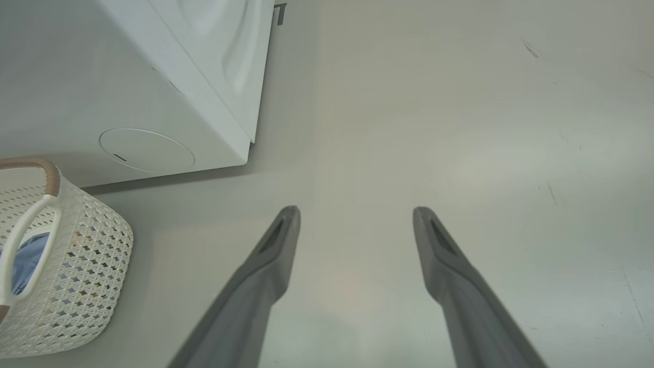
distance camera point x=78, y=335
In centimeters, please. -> 35 cm.
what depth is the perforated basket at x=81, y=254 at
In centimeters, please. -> 36 cm.
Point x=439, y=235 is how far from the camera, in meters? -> 0.10 m.
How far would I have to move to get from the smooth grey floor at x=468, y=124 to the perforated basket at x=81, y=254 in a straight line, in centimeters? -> 55 cm.
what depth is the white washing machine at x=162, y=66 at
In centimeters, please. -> 31 cm.
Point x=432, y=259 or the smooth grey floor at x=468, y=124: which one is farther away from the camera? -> The smooth grey floor at x=468, y=124.
